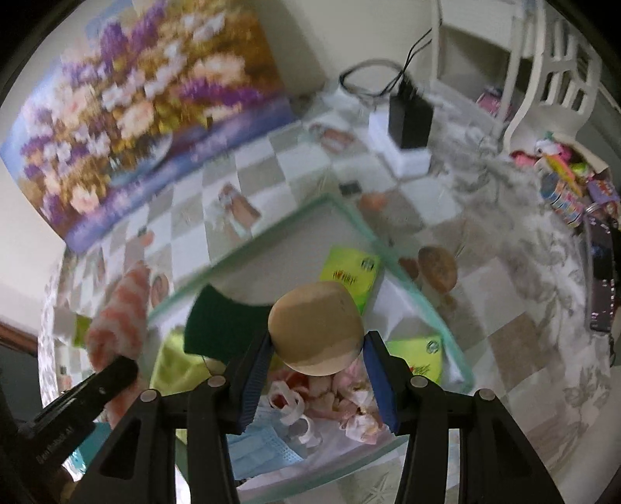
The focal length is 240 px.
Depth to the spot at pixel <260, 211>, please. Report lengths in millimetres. ~275 millimetres
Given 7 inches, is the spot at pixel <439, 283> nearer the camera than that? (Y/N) N
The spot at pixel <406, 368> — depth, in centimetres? ~8.5 centimetres
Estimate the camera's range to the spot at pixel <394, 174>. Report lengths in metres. ~0.267 metres
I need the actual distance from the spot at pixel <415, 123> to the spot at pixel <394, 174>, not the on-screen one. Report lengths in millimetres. ~77 millimetres
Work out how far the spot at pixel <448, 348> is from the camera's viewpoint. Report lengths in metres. ~0.171 metres
